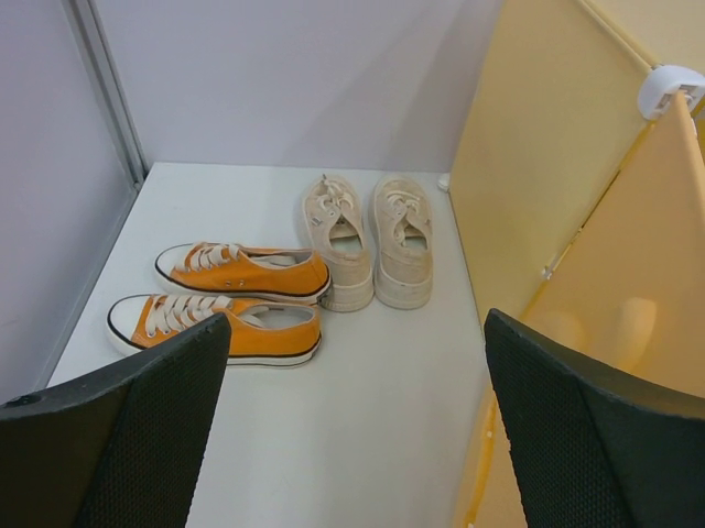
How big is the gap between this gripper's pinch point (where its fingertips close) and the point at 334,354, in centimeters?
39.2

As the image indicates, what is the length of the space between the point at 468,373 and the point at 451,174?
0.37m

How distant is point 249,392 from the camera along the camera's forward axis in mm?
487

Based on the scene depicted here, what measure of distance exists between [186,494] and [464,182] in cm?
63.1

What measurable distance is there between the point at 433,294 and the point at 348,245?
14.0cm

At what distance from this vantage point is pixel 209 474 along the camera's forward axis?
42.5 centimetres

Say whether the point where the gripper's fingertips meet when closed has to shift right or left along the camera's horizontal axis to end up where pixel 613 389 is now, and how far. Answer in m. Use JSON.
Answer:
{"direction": "right", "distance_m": 0.049}

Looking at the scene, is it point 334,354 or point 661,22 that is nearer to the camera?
point 661,22

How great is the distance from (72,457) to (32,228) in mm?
575

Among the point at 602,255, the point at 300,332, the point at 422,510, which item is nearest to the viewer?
the point at 602,255

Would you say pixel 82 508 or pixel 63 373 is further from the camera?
pixel 63 373

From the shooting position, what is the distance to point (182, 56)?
638mm

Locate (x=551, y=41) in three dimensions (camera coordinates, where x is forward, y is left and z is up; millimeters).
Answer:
(422, -190, 222)

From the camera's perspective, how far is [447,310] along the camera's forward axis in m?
0.59

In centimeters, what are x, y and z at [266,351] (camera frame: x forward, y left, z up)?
(48.7, 10.4, -9.7)

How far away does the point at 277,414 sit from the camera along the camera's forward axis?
0.47 meters

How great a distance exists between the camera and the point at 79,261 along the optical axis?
616 mm

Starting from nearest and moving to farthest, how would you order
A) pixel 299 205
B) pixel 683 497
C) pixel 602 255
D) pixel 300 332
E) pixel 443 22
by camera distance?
pixel 683 497 < pixel 602 255 < pixel 300 332 < pixel 443 22 < pixel 299 205

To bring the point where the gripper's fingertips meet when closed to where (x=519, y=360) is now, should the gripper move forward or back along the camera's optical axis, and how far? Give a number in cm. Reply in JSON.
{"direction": "back", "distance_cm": 3.4}

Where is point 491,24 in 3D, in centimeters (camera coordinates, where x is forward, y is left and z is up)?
(61.9, -19.3, 35.0)

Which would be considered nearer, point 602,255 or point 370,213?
point 602,255

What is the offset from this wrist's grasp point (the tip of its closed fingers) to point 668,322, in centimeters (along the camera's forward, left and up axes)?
(5.8, -15.2, -0.9)

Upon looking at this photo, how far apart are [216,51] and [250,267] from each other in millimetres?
357

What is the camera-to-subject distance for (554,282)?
1.290 feet

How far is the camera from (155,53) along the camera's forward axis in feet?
2.08

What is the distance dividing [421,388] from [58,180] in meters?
0.54

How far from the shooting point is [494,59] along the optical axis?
57.1 centimetres
